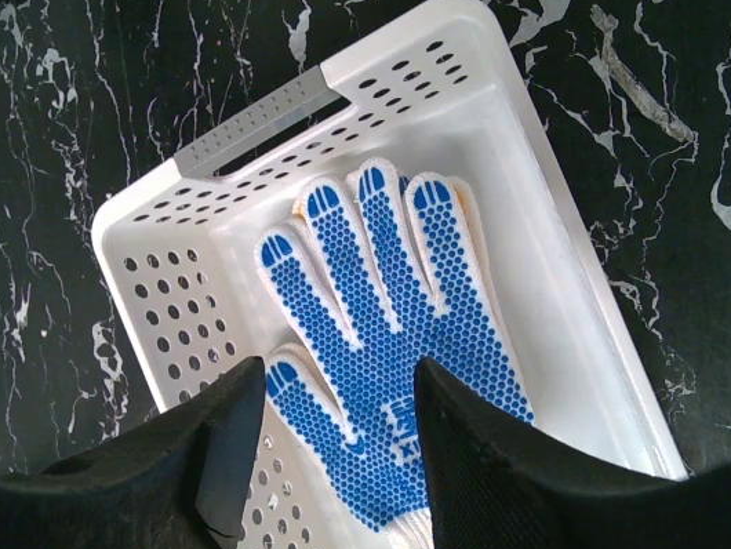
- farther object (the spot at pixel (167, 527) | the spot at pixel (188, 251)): The spot at pixel (188, 251)
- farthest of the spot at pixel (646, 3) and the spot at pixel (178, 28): The spot at pixel (178, 28)
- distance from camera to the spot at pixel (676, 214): 25.0 centimeters
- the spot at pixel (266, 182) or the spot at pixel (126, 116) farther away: The spot at pixel (126, 116)
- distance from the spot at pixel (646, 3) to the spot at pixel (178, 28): 25.4 centimeters
